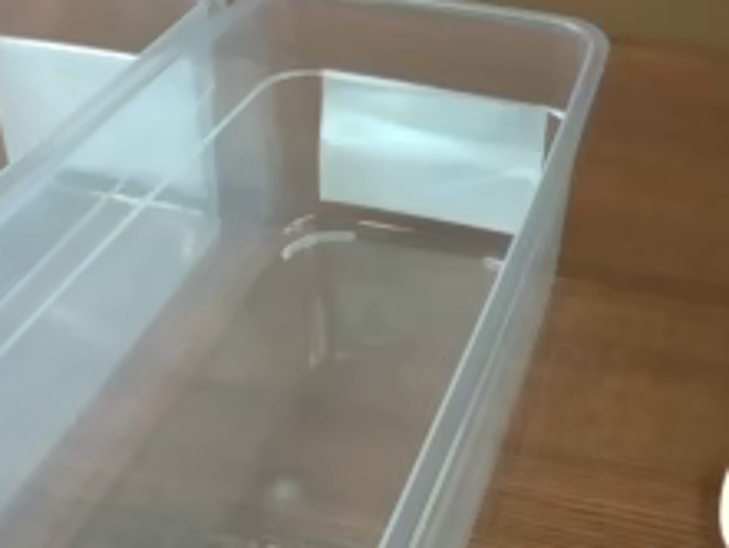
Q1. Depth estimate for the spot at (483, 513), please.
a) 16.1 cm
b) 65.6 cm
c) 132.4 cm
d) 32.5 cm
A1. d

Q2. How far does the spot at (258, 113) lie from the point of view of this shot?
a) 7.9 cm
b) 13.7 cm
c) 23.9 cm
d) 41.6 cm
A2. d

Q3. Can you measure the spot at (483, 513) to the spot at (255, 467)?
a) 15.8 cm
b) 7.4 cm
c) 33.9 cm
A3. b

Q4. Along the viewing direction, how far away is the spot at (493, 113)?
a) 20.9 cm
b) 75.7 cm
c) 39.8 cm
A4. c

Q5. In three-dimensional space, how far apart are the spot at (21, 361) and the spot at (258, 113)?
a) 12.6 cm
b) 6.7 cm
A5. a

Q6. Find the depth of the spot at (255, 467).
a) 22.2 cm
b) 9.3 cm
c) 14.4 cm
d) 34.3 cm
A6. d

Q7. Range to the spot at (21, 361)?
a) 36.3 cm
b) 16.9 cm
c) 7.9 cm
d) 77.8 cm
A7. a

